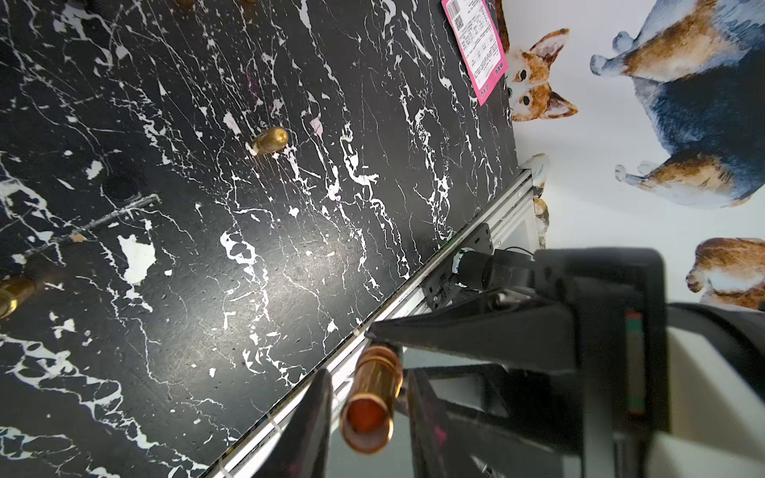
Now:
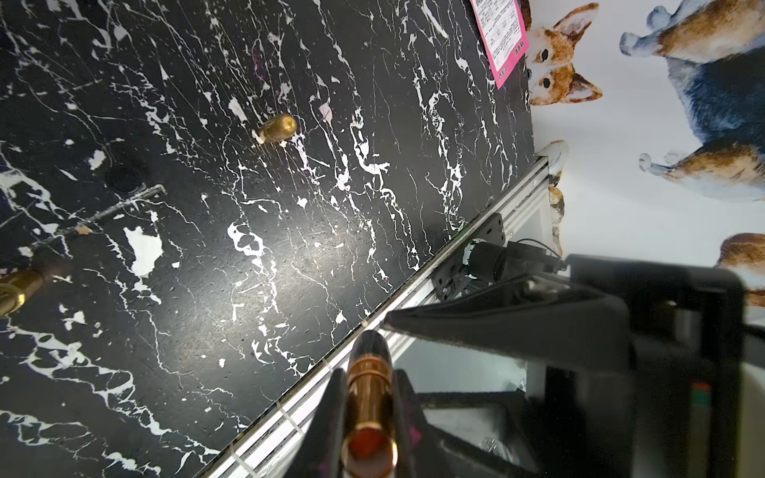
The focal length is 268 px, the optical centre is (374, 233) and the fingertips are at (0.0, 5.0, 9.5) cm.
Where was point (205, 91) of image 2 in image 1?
[201, 106]
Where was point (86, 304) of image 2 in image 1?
[77, 312]
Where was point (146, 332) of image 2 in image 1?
[136, 341]
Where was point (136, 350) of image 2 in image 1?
[125, 359]
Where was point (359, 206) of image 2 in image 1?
[350, 215]
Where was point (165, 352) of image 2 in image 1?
[155, 361]
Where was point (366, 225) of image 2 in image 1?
[356, 234]
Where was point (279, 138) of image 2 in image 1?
[272, 149]
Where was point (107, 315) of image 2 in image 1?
[97, 323]
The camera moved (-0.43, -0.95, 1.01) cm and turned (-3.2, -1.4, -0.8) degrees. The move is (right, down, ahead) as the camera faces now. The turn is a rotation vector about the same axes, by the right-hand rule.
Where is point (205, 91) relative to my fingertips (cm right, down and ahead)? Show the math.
Match in image 1: (201, 106)
Lens distortion: small
Corrected for the turn = (201, 106) rotated by (3.2, 1.4, 0.8) degrees = (207, 87)
Shift in y = 87 − 91 = -4 px, too small to triangulate
Estimated depth ≈ 23.7 cm
Right of the camera ≈ -15.0 cm
Down from the camera ≈ -11.8 cm
From the fingertips = (right, down, depth) − fingertips = (-15.0, -11.8, 23.7) − (0.0, 5.0, 9.5) = (-15.0, -16.8, 14.2) cm
If I closed now, would that point be between the fingertips? no
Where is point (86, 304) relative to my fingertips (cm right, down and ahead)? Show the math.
Match in image 1: (77, 312)
Lens distortion: small
Corrected for the turn = (77, 312) rotated by (3.2, 1.4, 0.8) degrees = (94, 290)
Shift in y = 290 − 304 = -14 px
Pixels from centre = 290 − 233 = 57 px
Depth = (focal length × move down − pixels from centre × move ahead) ÷ shift = (268 × (-0.95) − 57 × 1.01) ÷ (-14) = (-254.6 − 57.57) ÷ (-14) = -312.17 ÷ (-14) = 22.3 cm
Right of the camera ≈ -24.1 cm
Down from the camera ≈ 5.6 cm
From the fingertips = (right, down, depth) − fingertips = (-24.1, 5.6, 22.3) − (0.0, 5.0, 9.5) = (-24.1, 0.6, 12.8) cm
If I closed now, would that point be between the fingertips? no
